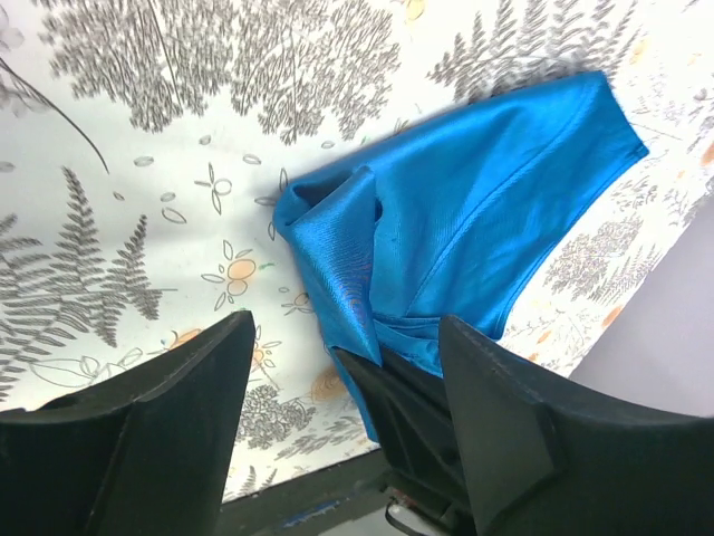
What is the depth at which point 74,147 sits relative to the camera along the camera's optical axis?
0.430ft

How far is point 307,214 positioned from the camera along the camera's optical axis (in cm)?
16.2

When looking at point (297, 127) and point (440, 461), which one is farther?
point (440, 461)

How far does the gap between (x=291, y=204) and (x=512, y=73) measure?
0.131 m

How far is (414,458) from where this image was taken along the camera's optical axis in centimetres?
23.3

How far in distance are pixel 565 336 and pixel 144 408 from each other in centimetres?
53.9

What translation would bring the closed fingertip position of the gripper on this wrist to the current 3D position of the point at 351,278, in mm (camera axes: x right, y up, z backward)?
(3, 15, -37)

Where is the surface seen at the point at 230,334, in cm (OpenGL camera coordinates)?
(-3.3, -1.7, -12.3)

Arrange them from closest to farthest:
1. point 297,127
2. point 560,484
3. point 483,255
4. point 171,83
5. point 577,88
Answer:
point 560,484, point 171,83, point 297,127, point 577,88, point 483,255

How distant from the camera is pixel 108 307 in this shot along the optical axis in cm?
16.8

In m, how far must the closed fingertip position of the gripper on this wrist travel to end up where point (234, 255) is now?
0.065

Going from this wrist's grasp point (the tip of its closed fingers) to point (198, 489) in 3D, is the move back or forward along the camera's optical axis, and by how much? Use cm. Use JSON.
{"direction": "back", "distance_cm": 5.1}

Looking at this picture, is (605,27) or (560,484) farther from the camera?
(605,27)

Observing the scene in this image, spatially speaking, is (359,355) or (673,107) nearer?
(359,355)

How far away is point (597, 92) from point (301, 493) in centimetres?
35.8

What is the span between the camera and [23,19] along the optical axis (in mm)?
109

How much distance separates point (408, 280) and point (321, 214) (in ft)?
0.344

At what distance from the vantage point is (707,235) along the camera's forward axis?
543 millimetres

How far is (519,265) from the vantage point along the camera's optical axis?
0.312 m

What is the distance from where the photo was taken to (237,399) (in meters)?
0.130

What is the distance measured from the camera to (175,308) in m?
0.186

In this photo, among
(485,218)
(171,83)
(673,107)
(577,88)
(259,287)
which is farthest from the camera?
(673,107)

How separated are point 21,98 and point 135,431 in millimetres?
103

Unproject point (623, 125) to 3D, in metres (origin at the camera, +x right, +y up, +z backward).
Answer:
(0.170, 0.091, -0.268)

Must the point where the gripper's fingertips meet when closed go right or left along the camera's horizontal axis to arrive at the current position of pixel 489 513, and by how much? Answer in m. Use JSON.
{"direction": "right", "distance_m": 0.033}

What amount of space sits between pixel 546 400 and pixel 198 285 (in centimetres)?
14.7

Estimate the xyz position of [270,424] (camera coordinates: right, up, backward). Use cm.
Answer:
(-5.0, -9.7, -27.9)
